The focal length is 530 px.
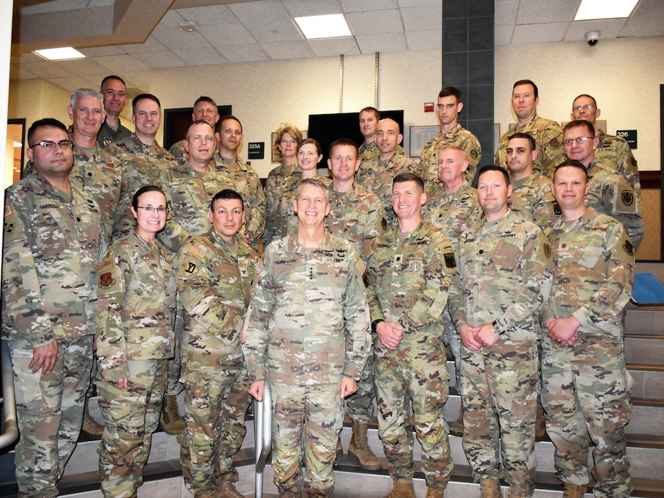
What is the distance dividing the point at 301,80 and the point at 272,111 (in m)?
0.65

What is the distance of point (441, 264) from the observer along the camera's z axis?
3017mm

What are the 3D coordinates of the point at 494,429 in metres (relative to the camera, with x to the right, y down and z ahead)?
(0.91, 1.01, 2.94)

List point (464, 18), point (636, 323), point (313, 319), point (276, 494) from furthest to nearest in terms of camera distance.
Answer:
point (464, 18) → point (636, 323) → point (276, 494) → point (313, 319)

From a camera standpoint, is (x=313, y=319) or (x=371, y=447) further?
(x=371, y=447)

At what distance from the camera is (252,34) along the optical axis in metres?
7.31

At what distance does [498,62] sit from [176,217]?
5.52 m

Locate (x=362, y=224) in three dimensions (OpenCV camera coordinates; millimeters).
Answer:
(217, -168, 3697)

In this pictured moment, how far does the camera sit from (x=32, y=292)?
9.04 ft

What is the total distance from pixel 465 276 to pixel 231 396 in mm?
1574

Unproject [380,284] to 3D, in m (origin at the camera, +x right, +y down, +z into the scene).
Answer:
(0.30, 0.22, 3.24)

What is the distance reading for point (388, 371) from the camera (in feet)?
9.99

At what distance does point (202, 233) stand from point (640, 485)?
3133 mm

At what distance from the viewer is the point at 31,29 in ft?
23.4

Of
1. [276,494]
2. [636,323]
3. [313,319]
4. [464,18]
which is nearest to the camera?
[313,319]

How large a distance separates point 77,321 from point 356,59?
6.21m

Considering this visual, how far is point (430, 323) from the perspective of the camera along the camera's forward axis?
299cm

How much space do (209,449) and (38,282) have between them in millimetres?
1288

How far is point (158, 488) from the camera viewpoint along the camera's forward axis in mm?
3163

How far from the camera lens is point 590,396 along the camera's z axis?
112 inches

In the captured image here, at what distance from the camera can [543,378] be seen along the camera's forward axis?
3.02m

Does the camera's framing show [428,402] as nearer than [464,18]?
Yes

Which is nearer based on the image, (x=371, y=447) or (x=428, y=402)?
(x=428, y=402)
